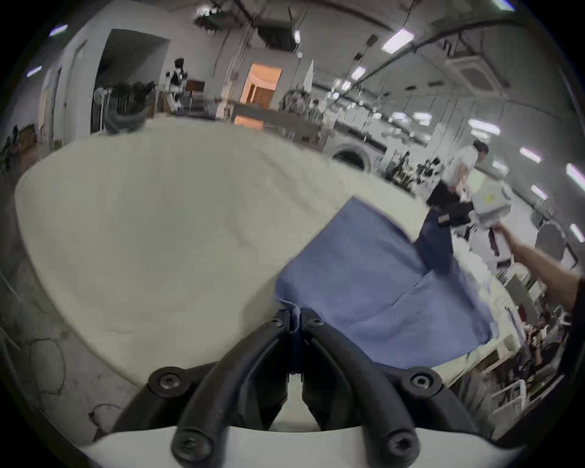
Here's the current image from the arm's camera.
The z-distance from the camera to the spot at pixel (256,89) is 467 cm.
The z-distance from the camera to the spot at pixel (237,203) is 25 cm.
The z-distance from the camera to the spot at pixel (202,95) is 366 cm.
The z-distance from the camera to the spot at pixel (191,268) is 15 cm.
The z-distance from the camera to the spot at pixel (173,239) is 17 cm.
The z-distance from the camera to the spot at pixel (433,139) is 455 cm.
